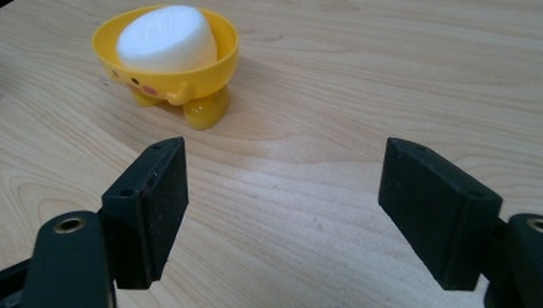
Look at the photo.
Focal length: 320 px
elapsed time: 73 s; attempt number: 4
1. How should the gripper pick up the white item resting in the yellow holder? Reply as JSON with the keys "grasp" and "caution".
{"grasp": "close gently on opposite sides of the part above the rim", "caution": "avoid squeezing hard or tipping the holder"}
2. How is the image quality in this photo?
The image is a little soft and grainy, but the main objects are clear.
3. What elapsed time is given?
73 s
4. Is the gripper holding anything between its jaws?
No, the jaws are empty.
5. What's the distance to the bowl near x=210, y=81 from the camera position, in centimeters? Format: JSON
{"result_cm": 19}
